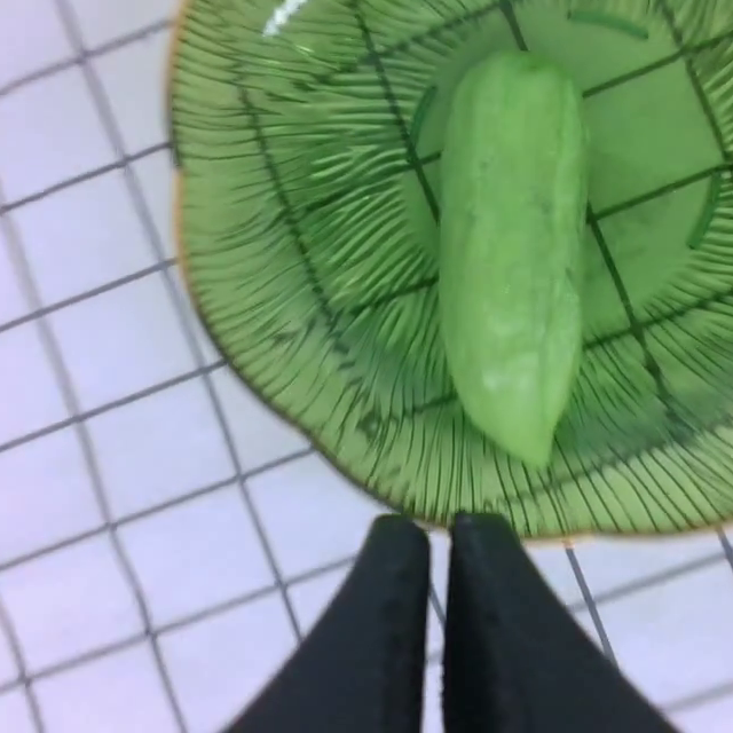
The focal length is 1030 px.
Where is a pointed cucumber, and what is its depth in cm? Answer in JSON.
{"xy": [514, 158], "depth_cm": 30.3}
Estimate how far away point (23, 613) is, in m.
0.358
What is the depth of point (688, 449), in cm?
32.6
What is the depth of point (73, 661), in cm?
35.5
